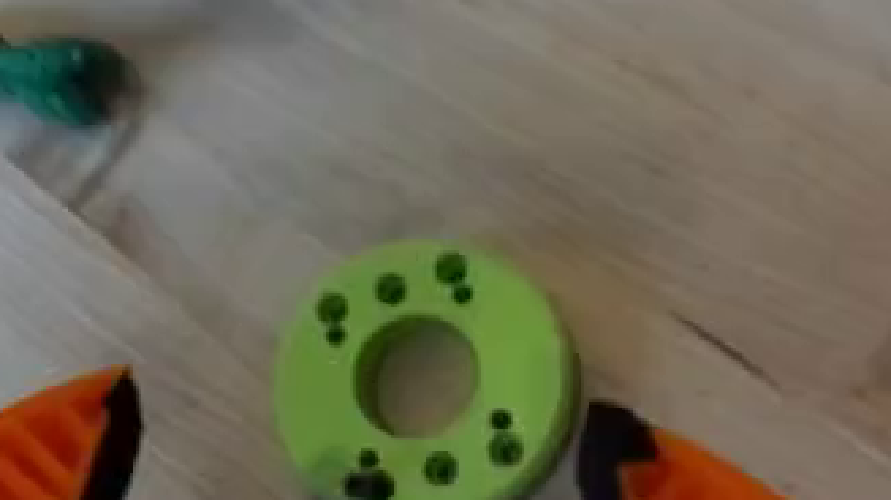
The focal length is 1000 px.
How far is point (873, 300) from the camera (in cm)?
27.8
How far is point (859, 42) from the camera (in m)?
0.297
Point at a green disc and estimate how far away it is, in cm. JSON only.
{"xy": [416, 482], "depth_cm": 28.1}
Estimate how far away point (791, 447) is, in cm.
27.4
